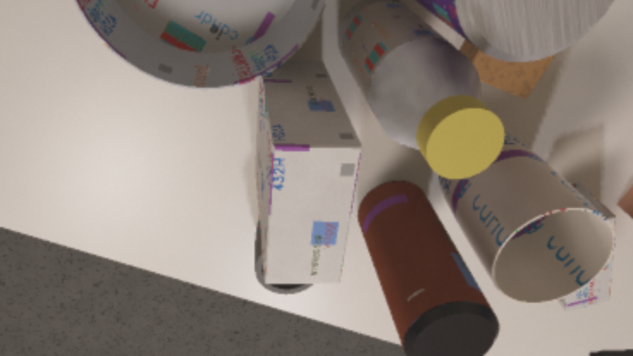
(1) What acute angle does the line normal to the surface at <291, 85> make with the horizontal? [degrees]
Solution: 0
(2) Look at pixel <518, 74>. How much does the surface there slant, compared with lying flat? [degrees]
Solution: 0
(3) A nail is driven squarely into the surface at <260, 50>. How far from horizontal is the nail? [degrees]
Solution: 14
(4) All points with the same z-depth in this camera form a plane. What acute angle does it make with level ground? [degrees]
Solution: 31
